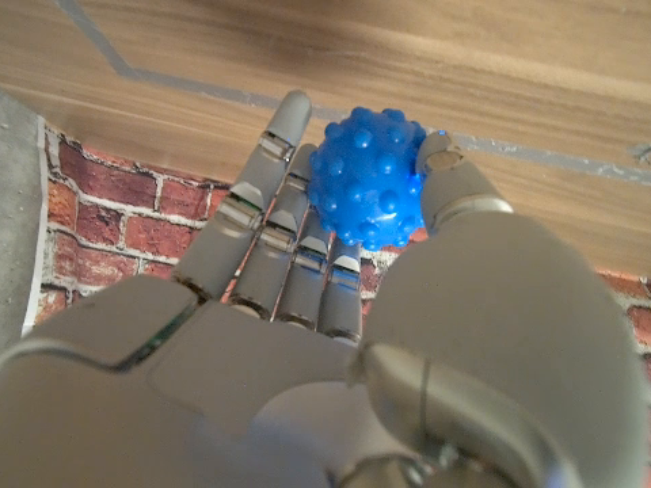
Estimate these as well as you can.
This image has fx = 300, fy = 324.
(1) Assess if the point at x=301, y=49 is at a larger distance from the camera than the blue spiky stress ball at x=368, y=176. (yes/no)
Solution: yes
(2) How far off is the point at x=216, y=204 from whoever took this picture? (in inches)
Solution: approx. 21.8 in
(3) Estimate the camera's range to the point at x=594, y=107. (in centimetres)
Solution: approx. 19.8 cm
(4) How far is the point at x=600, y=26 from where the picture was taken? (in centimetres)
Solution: approx. 15.1 cm
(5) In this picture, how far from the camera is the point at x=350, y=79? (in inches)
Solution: approx. 8.7 in
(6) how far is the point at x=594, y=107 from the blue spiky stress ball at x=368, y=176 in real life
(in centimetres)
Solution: approx. 18.0 cm
